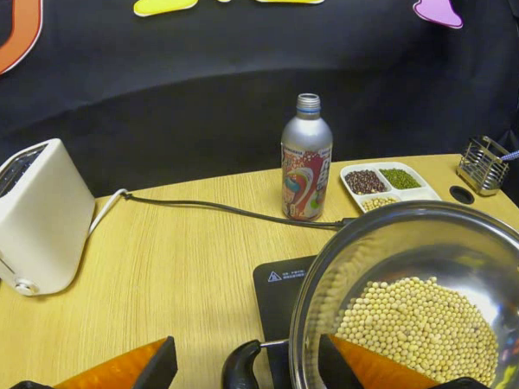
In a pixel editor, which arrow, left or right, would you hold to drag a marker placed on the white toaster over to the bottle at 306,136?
right
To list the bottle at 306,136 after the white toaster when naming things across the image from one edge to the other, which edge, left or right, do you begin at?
left
